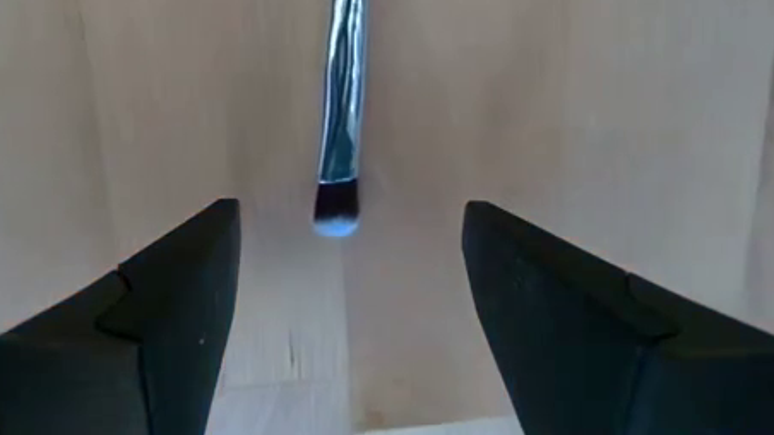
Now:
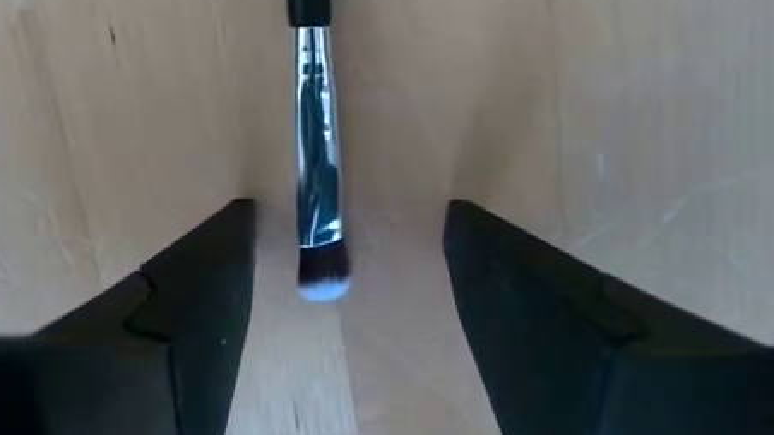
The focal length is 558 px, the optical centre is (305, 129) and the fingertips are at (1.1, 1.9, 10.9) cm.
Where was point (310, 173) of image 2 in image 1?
[334, 110]
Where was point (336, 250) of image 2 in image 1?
[350, 190]
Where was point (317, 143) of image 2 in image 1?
[345, 81]
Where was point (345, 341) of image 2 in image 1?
[345, 278]
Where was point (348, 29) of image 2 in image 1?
out of view
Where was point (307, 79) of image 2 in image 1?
[342, 18]
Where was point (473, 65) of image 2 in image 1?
[487, 31]
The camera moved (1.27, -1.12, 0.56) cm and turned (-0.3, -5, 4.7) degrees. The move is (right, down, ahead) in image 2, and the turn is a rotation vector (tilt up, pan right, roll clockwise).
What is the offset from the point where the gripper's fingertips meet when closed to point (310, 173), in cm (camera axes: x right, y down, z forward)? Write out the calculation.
Same point in image 1: (334, 110)
Lens distortion: small
Without the rotation = (334, 110) rotated by (0.3, 5, -4.7) degrees = (381, 103)
Shift in x = 381 − 310 = 71 px
Pixels from centre = 381 − 305 = 76 px
Depth = (focal length × move right − pixels from centre × move ahead) ÷ shift = (558 × 1.27 − 76 × 0.56) ÷ 71 = (708.66 − 42.56) ÷ 71 = 666.1 ÷ 71 = 9.4 cm
Right of the camera = (x − centre x) × depth ÷ focal length = (310 − 305) × 9.4 ÷ 558 = 0.1 cm
Down from the camera = (y − centre y) × depth ÷ focal length = (173 − 129) × 9.4 ÷ 558 = 0.7 cm
From the fingertips = (right, down, depth) − fingertips = (0.1, 0.7, 9.4) − (1.1, 1.9, 10.9) = (-1.0, -1.2, -1.5) cm
Between the fingers? maybe
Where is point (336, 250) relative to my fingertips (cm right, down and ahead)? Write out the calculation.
Same point in image 1: (350, 190)
Lens distortion: small
Without the rotation = (350, 190) rotated by (0.3, 5, -4.7) degrees = (404, 182)
Shift in x = 404 − 336 = 68 px
Pixels from centre = 404 − 305 = 99 px
Depth = (focal length × move right − pixels from centre × move ahead) ÷ shift = (558 × 1.27 − 99 × 0.56) ÷ 68 = (708.66 − 55.44) ÷ 68 = 653.22 ÷ 68 = 9.6 cm
Right of the camera = (x − centre x) × depth ÷ focal length = (336 − 305) × 9.6 ÷ 558 = 0.5 cm
Down from the camera = (y − centre y) × depth ÷ focal length = (250 − 129) × 9.6 ÷ 558 = 2.1 cm
From the fingertips = (right, down, depth) − fingertips = (0.5, 2.1, 9.6) − (1.1, 1.9, 10.9) = (-0.6, 0.2, -1.3) cm
Between the fingers? yes
